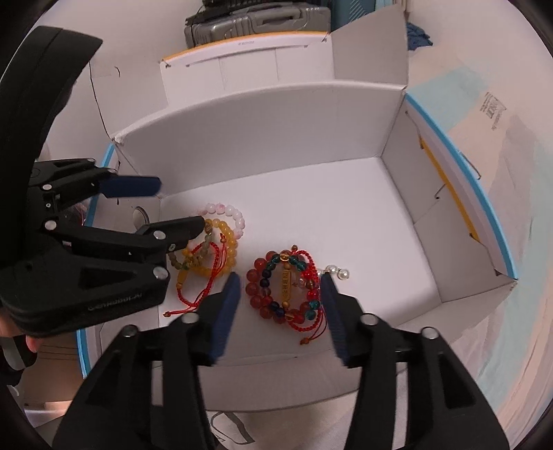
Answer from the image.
### What's the 3D distance the surface at (412, 210) to the white box near (310, 145)? [inches]
roughly 6.0 inches

### Please tell me the depth of the white box near (310, 145) as seen from the camera. [inches]
roughly 9.7 inches

### hey which is further back, the surface at (412, 210) or the surface at (267, 351)
the surface at (412, 210)

### In the actual world, the surface at (237, 254) is how far from the surface at (267, 351)? [inches]
roughly 4.2 inches

### Which is more close to camera, the surface at (237, 254) or the surface at (100, 237)?
the surface at (100, 237)

### What distance is the surface at (129, 146) from the camera at? [inches]
roughly 7.0 inches

### I'd like the distance from the camera to the surface at (252, 142). [inches]
roughly 8.9 inches

